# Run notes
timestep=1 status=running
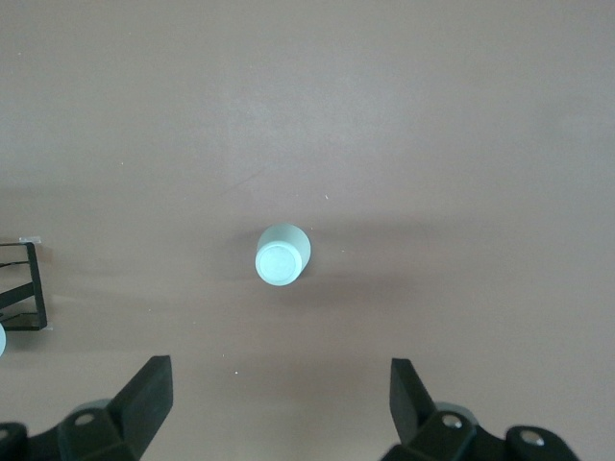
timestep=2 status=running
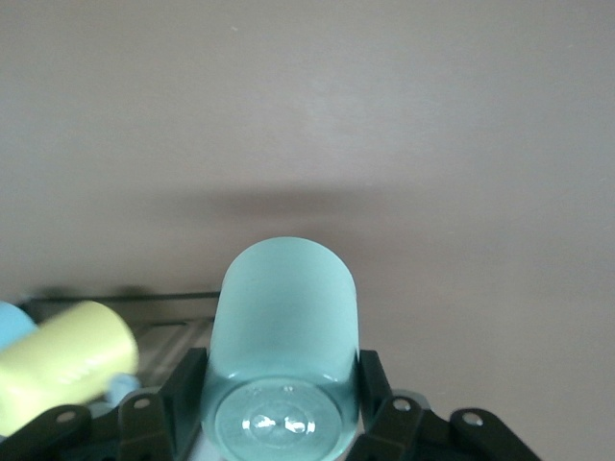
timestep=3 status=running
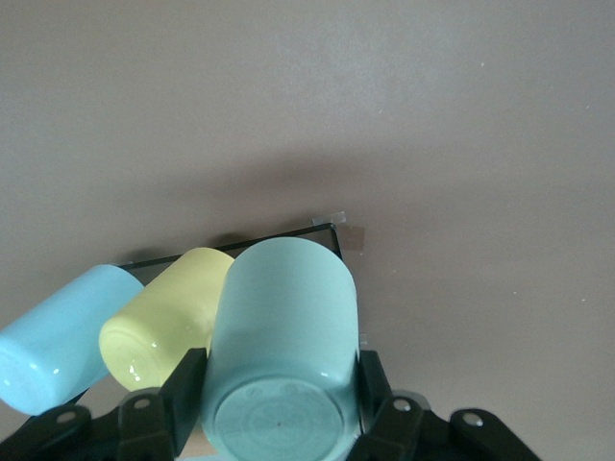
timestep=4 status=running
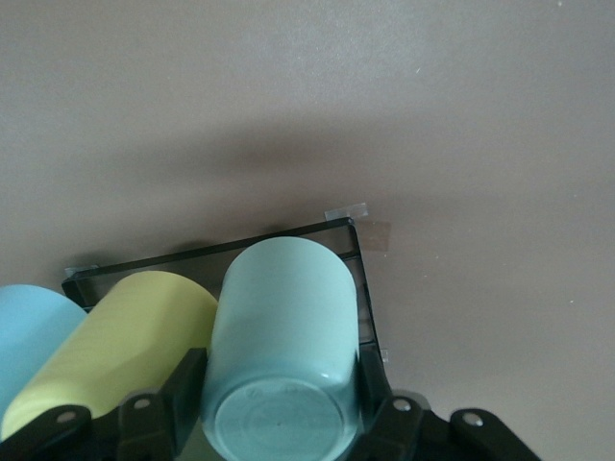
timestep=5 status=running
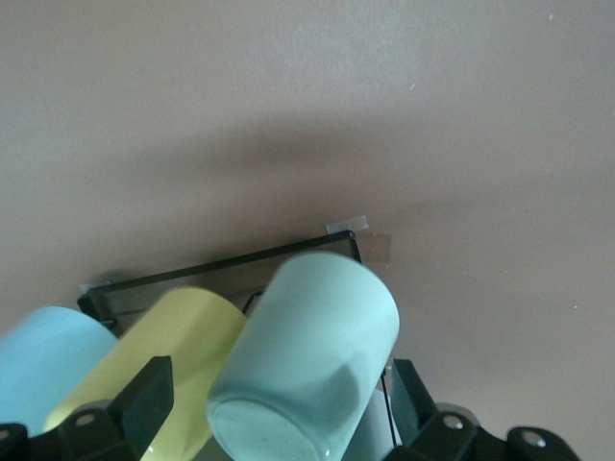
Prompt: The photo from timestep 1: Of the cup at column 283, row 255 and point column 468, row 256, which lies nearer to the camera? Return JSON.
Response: {"value": "cup at column 283, row 255"}

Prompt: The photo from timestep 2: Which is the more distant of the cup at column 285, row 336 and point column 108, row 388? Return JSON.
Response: {"value": "point column 108, row 388"}

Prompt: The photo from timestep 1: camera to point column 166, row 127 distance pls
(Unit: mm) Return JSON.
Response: {"value_mm": 503}

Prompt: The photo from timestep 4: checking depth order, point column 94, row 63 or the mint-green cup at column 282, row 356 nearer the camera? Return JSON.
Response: {"value": "mint-green cup at column 282, row 356"}

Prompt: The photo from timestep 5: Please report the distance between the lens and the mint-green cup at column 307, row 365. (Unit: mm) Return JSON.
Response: {"value_mm": 148}

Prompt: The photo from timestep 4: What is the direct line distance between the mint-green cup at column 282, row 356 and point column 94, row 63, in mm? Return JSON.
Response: {"value_mm": 228}

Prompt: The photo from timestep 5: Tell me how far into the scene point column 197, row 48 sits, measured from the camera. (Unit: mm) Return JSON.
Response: {"value_mm": 237}

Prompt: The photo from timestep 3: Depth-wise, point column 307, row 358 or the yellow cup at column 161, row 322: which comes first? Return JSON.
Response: {"value": "point column 307, row 358"}

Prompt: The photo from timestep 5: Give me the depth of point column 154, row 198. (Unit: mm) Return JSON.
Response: {"value_mm": 273}

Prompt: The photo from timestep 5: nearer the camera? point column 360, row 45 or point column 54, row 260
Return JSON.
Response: {"value": "point column 360, row 45"}

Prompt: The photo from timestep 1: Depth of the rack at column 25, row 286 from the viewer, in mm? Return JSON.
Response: {"value_mm": 520}

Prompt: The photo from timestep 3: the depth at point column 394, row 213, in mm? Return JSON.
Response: {"value_mm": 340}

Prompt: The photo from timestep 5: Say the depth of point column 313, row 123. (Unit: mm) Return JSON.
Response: {"value_mm": 251}

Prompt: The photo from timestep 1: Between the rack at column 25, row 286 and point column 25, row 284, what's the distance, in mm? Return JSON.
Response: {"value_mm": 4}

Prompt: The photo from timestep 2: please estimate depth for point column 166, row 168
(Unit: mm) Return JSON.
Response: {"value_mm": 365}

